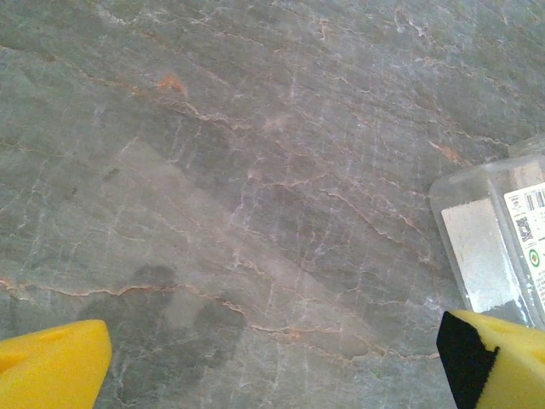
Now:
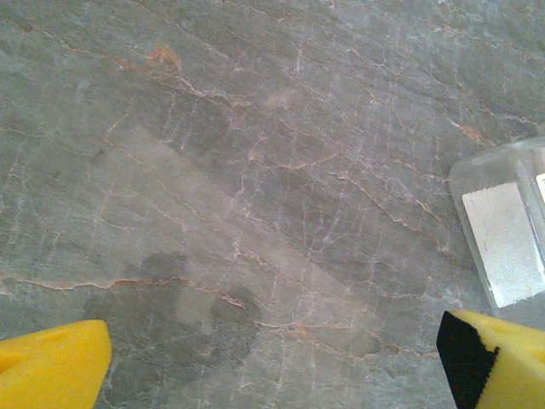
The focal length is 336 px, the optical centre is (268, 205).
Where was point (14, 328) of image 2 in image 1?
[35, 331]
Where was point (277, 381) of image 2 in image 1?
[273, 380]
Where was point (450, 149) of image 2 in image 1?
[431, 168]
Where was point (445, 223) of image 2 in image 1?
[426, 236]
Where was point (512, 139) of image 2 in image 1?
[486, 159]
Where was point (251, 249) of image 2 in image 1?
[250, 259]
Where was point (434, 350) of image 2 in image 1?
[418, 352]
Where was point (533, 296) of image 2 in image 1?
[504, 303]
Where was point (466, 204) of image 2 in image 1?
[445, 219]
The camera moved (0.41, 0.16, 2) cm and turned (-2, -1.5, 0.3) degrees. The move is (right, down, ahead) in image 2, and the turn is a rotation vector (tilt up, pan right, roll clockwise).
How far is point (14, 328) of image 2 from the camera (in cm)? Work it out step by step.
In image 1: (35, 331)
Lens distortion: small
With the camera's turn undone = (35, 331) rotated by (2, 1.5, -0.3) degrees = (51, 317)
Parallax in x = 51 - 14 = 37 px
Pixels from centre = 51 - 268 = -217 px
Depth = (focal length * move right - pixels from centre * move ahead) / parallax = (336 * 0.41 - (-217) * 2) / 37 = (137.76 - (-434)) / 37 = 571.76 / 37 = 15.5 cm
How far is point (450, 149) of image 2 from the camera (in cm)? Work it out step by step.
In image 1: (431, 168)
Lens distortion: small
With the camera's turn undone = (431, 168) rotated by (2, 1.5, -0.3) degrees = (443, 155)
Parallax in x = 443 - 450 = -7 px, too small to triangulate
Depth by eye ≈ 25.8 cm
